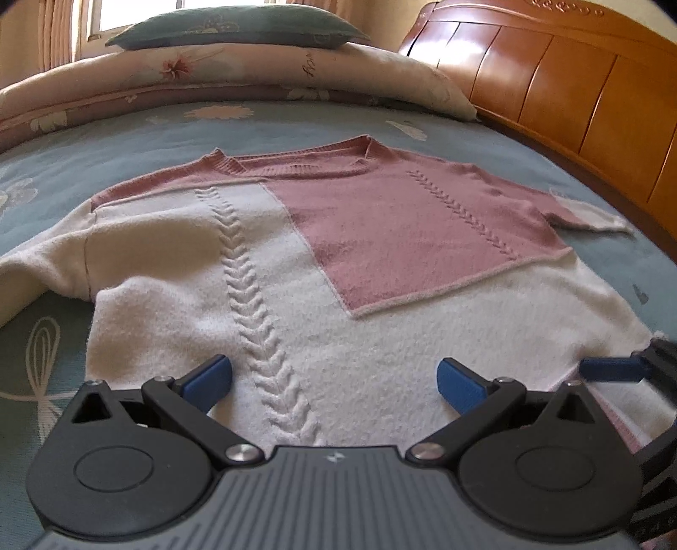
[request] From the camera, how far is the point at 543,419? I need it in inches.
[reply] 2.5 inches.
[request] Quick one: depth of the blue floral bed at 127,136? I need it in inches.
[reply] 16.3 inches.
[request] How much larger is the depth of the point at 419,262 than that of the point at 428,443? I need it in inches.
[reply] 6.5 inches.
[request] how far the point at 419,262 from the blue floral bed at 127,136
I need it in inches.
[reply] 20.5 inches.
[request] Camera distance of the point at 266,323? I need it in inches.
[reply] 6.7 inches.
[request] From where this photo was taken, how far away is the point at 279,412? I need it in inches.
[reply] 5.1 inches.
